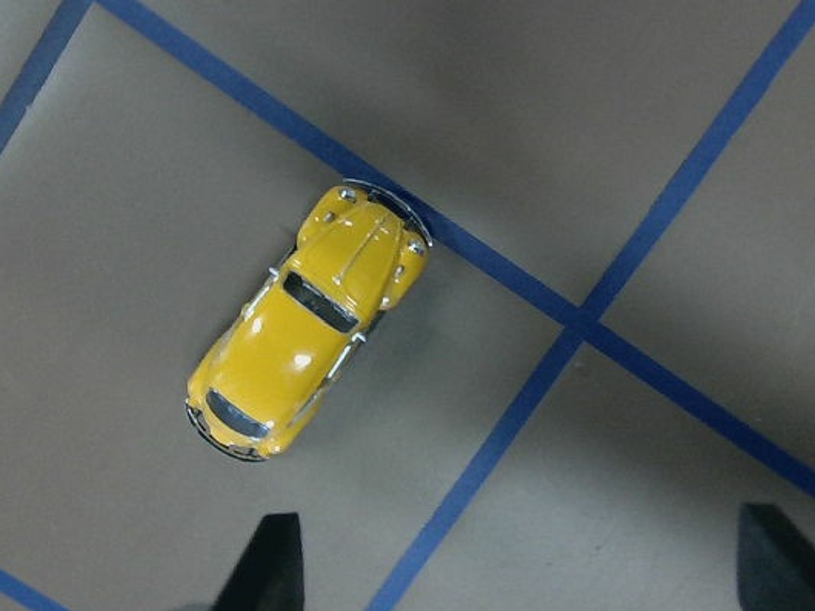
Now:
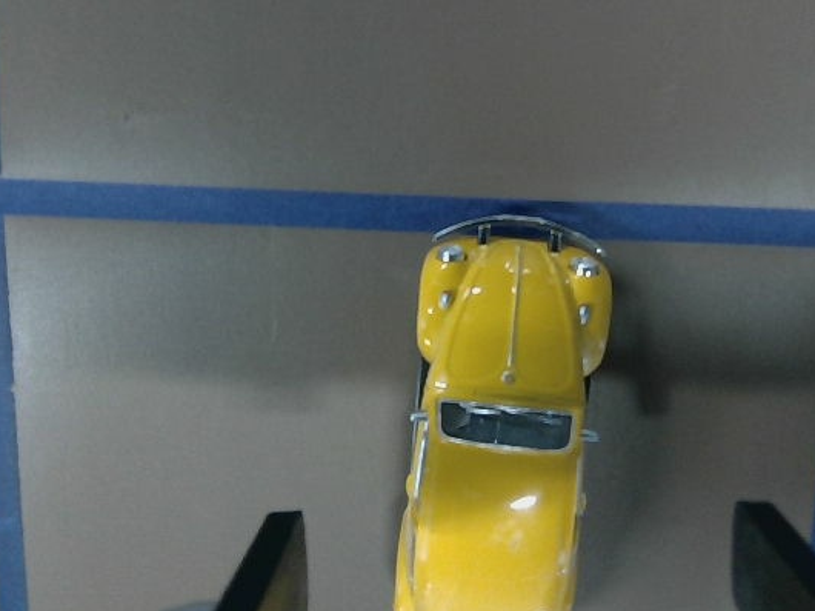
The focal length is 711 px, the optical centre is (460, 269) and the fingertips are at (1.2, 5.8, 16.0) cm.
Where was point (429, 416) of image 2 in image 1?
[280, 275]
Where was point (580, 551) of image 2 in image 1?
[320, 407]
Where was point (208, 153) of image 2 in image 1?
[242, 47]
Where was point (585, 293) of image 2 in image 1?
[406, 260]
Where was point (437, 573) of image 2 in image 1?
[230, 369]
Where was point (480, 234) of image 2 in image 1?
[370, 194]
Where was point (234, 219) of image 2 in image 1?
[234, 95]
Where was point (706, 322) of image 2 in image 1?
[467, 322]
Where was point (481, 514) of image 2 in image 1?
[278, 342]
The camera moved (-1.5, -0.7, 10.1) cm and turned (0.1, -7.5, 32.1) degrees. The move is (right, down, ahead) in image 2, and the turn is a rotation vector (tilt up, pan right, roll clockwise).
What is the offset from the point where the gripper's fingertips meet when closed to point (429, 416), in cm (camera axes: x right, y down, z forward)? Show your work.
Same point in image 1: (280, 275)
Lens distortion: small
Corrected for the turn = (280, 275) rotated by (-0.1, 7.5, -32.1) degrees = (402, 344)
Parallax in y = 344 − 416 = -72 px
Pixels from centre = 344 − 269 = 75 px
Depth = (focal length × move down − pixels from centre × move ahead) ÷ parallax = (711 × (-0.7) − 75 × 10.1) ÷ (-72) = (-497.7 − 757.5) ÷ (-72) = -1255.2 ÷ (-72) = 17.4 cm
Right of the camera = (x − centre x) × depth ÷ focal length = (429 − 460) × 17.4 ÷ 711 = -0.8 cm
Down from the camera = (y − centre y) × depth ÷ focal length = (416 − 269) × 17.4 ÷ 711 = 3.6 cm
From the fingertips = (right, down, depth) − fingertips = (-0.8, 3.6, 17.4) − (1.2, 5.8, 16.0) = (-2.0, -2.2, 1.4) cm
Would the fingertips close on that exact spot? no
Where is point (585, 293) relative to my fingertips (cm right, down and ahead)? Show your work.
Same point in image 1: (406, 260)
Lens distortion: small
Corrected for the turn = (406, 260) rotated by (-0.1, 7.5, -32.1) degrees = (498, 266)
Parallax in x = 498 − 585 = -87 px
Pixels from centre = 498 − 460 = 38 px
Depth = (focal length × move right − pixels from centre × move ahead) ÷ parallax = (711 × (-1.5) − 38 × 10.1) ÷ (-87) = (-1066.5 − 383.8) ÷ (-87) = -1450.3 ÷ (-87) = 16.7 cm
Right of the camera = (x − centre x) × depth ÷ focal length = (585 − 460) × 16.7 ÷ 711 = 2.9 cm
Down from the camera = (y − centre y) × depth ÷ focal length = (293 − 269) × 16.7 ÷ 711 = 0.6 cm
From the fingertips = (right, down, depth) − fingertips = (2.9, 0.6, 16.7) − (1.2, 5.8, 16.0) = (1.7, -5.2, 0.7) cm
Would the fingertips close on that exact spot? no
